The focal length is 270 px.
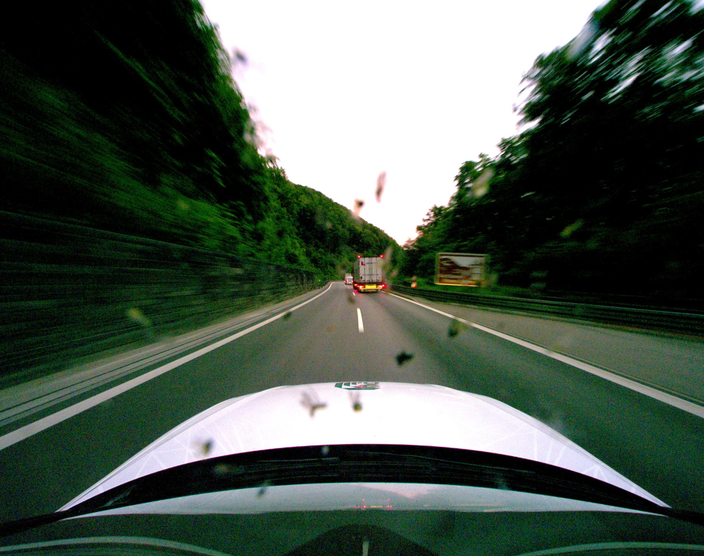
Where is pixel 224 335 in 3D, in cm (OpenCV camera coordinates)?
(-372, 166, 797)

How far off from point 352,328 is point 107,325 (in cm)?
590

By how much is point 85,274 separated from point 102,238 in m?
0.86

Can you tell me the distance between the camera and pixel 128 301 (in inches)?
237

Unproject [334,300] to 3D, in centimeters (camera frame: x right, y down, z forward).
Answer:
(-133, 167, 2081)

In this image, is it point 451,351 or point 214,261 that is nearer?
point 451,351

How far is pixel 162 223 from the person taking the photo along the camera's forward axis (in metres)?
10.9

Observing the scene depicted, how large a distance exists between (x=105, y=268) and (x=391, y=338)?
21.0 feet

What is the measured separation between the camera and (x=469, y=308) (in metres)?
15.3

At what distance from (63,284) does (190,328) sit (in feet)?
11.8

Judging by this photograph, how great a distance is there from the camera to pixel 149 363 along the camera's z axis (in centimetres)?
535

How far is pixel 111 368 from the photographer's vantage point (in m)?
4.94

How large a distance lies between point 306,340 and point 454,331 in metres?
4.13

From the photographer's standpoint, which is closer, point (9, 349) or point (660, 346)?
point (9, 349)

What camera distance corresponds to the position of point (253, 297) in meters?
13.2

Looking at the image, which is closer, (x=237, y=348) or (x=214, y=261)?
(x=237, y=348)

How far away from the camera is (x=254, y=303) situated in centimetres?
1331

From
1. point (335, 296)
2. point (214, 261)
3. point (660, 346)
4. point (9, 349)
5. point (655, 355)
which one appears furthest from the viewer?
point (335, 296)

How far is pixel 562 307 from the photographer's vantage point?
11.4 metres

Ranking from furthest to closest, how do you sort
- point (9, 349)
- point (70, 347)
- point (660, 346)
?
point (660, 346), point (70, 347), point (9, 349)

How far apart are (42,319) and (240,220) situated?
20789 mm

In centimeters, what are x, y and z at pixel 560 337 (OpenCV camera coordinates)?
(566, 158, 735)

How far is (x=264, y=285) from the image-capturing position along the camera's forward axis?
49.4 ft
